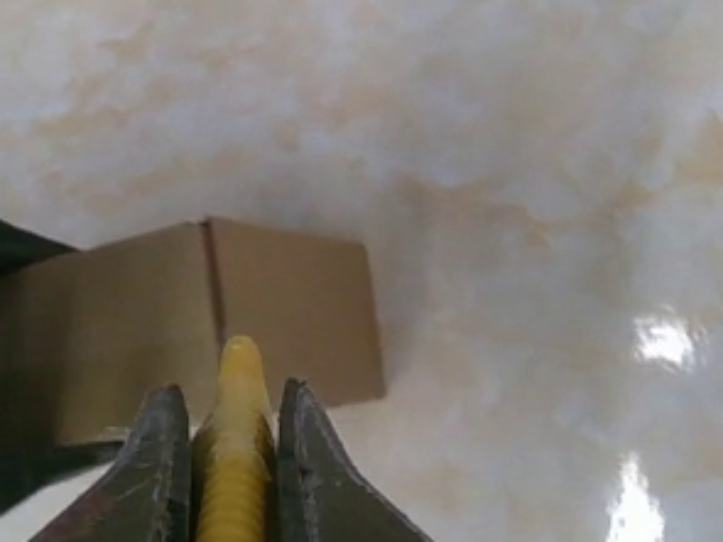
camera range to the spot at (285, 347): 26 cm
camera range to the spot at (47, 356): 25 cm
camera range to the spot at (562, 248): 29 cm
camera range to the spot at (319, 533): 8 cm
